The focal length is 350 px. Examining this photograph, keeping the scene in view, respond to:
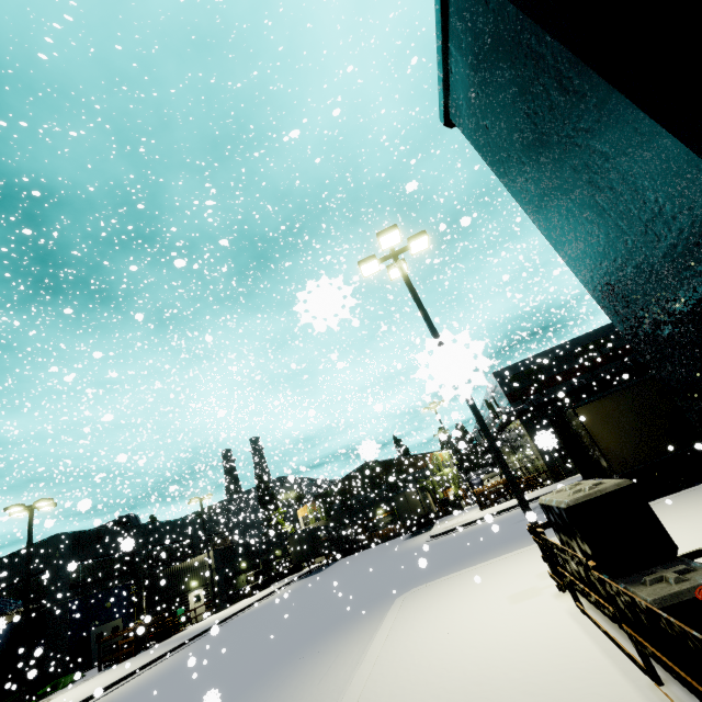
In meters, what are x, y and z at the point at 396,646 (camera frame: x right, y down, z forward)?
(0.99, 6.44, 7.65)

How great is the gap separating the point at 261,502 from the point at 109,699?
1489 inches

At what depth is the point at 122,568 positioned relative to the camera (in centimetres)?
3288

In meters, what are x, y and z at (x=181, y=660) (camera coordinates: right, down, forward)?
(-8.29, 15.16, 17.17)

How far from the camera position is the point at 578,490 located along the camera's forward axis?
5387 mm

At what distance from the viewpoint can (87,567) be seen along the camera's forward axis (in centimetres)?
3008

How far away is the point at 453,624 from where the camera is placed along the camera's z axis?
25.1ft

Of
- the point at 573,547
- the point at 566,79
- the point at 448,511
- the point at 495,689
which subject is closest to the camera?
the point at 566,79

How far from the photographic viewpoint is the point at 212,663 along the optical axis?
1420 centimetres

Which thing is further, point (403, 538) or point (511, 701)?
point (403, 538)

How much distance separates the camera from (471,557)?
1503cm

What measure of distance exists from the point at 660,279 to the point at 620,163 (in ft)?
1.58

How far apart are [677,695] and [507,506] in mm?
25723

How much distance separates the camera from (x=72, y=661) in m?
26.1

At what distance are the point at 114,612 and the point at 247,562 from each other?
11.7 meters

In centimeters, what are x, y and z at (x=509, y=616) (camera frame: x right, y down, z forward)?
(313, 525, 693)

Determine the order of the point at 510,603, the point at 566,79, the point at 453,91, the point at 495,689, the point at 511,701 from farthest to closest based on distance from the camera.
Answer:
the point at 510,603 → the point at 495,689 → the point at 511,701 → the point at 453,91 → the point at 566,79

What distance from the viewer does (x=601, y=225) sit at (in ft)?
5.21

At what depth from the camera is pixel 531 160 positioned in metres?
1.88

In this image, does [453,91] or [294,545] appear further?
[294,545]

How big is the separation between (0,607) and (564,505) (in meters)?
39.2

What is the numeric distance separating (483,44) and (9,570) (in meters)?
44.3

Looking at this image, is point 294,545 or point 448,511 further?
point 448,511
